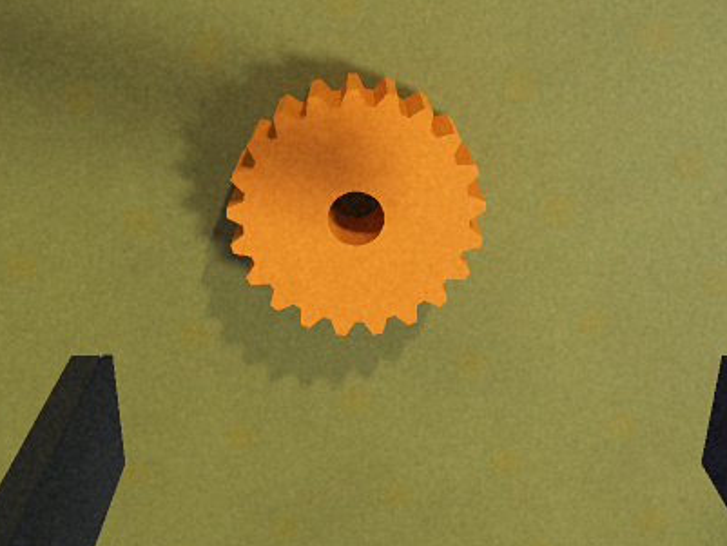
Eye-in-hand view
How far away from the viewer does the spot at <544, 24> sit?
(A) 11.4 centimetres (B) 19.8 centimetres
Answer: B
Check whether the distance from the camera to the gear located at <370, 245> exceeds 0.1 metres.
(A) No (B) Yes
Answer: B
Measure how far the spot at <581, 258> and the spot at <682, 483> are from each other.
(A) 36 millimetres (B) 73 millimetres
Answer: B
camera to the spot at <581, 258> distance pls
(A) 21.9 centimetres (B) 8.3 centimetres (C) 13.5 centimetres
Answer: A
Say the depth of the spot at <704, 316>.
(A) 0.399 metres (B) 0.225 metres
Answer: B
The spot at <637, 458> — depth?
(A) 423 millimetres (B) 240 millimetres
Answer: B
